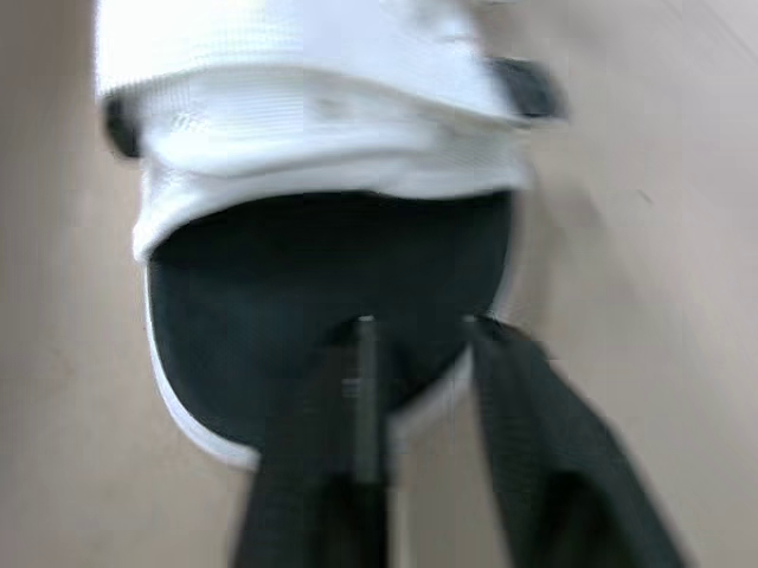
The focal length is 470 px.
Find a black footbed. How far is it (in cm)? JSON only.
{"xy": [251, 283], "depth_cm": 9.8}
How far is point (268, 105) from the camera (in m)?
0.081
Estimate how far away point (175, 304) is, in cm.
9.8
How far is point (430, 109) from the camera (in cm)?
9.5
